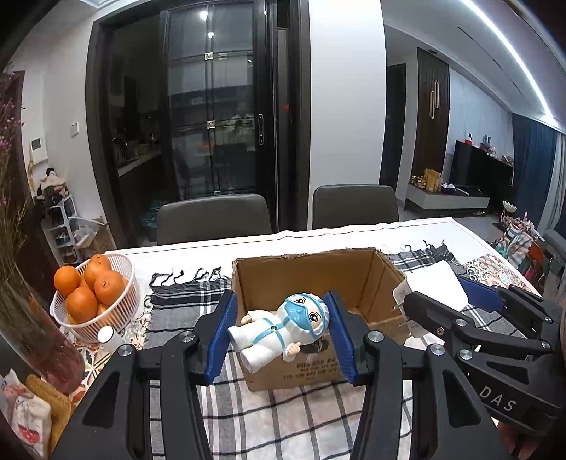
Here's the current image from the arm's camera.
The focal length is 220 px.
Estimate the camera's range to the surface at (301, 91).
114.2cm
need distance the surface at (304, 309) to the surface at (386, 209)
81.7cm
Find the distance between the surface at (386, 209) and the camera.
78.6cm
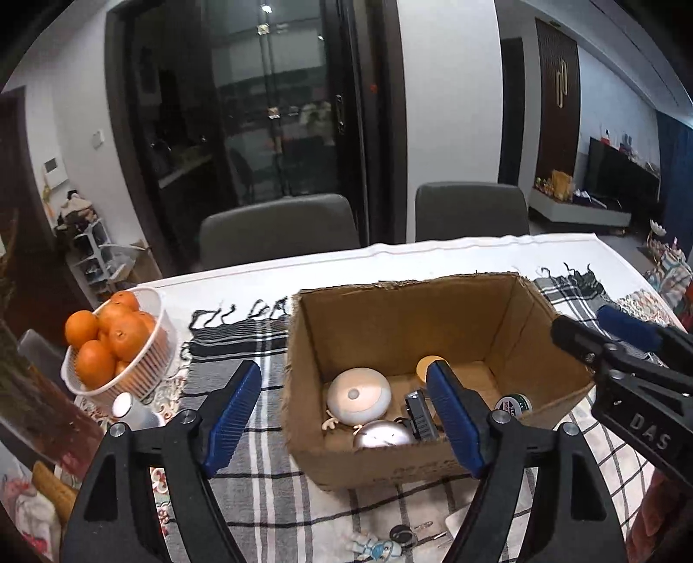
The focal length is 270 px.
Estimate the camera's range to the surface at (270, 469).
24.4cm
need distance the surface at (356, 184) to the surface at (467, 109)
77.2cm
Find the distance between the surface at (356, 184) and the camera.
140.9cm
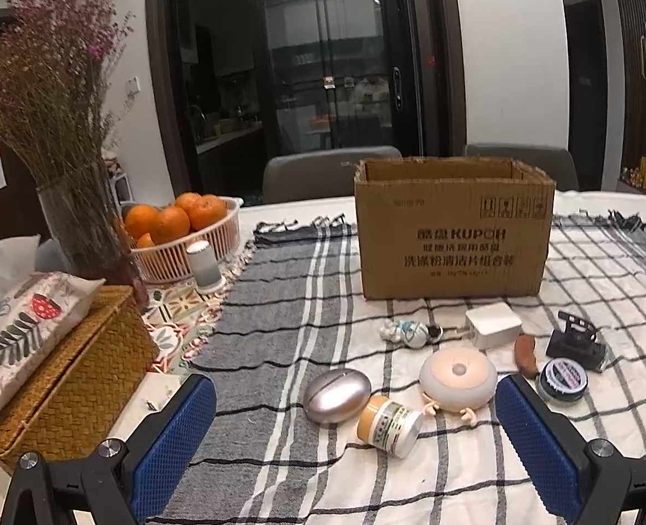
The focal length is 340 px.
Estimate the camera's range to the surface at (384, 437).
22.3cm
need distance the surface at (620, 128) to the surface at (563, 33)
151.9cm
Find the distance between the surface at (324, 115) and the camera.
162.6cm
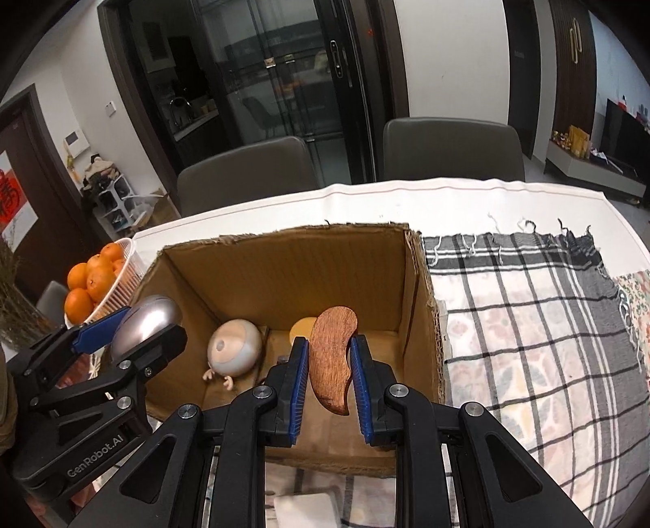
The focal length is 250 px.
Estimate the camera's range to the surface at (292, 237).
18.3cm
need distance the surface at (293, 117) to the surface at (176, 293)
132.8cm
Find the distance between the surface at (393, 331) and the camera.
26.5cm
